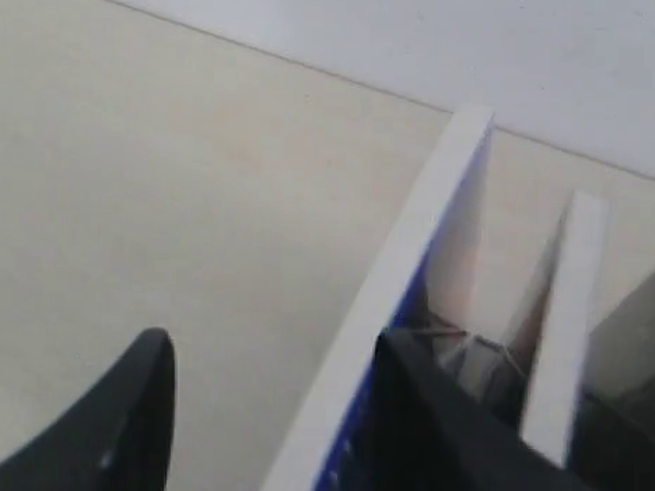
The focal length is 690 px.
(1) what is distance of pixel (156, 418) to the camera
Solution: 9.8cm
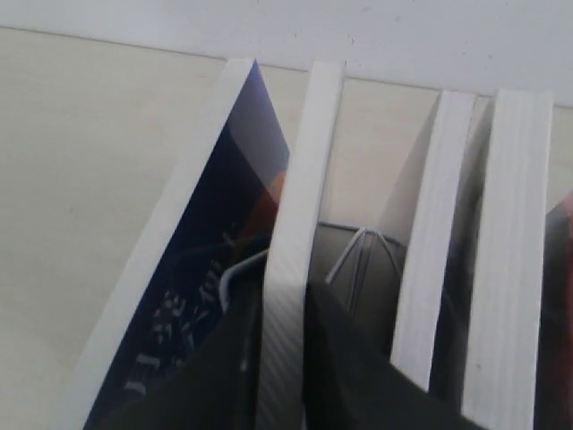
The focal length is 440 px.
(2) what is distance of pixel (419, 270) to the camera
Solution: 13.0cm
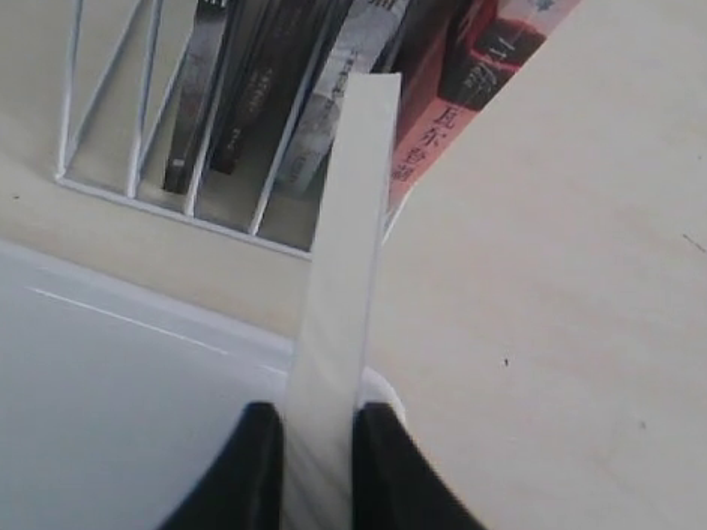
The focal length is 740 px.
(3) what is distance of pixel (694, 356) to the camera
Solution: 41.1cm
